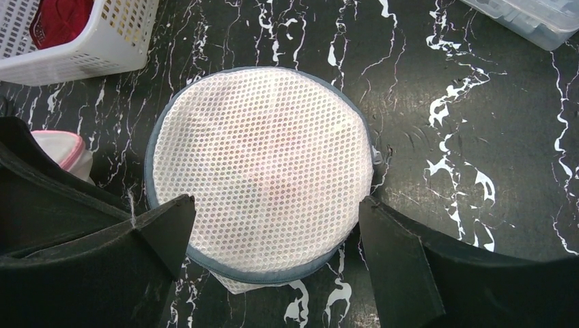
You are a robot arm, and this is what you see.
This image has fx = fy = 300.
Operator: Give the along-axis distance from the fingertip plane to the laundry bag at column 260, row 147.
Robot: 2.6 inches
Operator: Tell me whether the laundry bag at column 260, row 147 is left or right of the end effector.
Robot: left
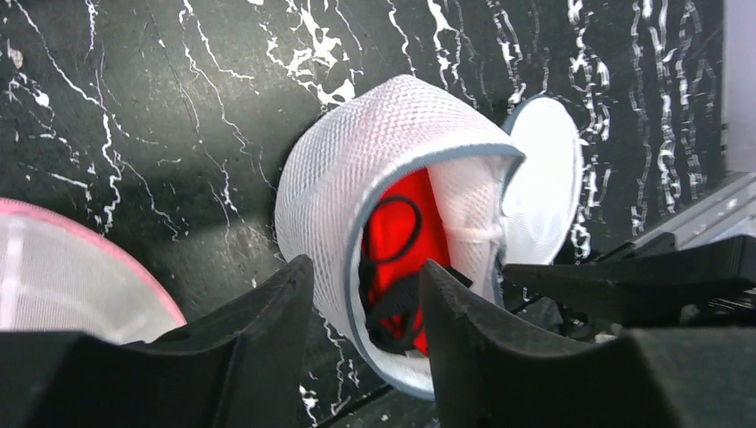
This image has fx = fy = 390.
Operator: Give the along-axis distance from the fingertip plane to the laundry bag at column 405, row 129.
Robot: 2.6 inches
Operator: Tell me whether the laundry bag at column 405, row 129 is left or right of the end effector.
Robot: right
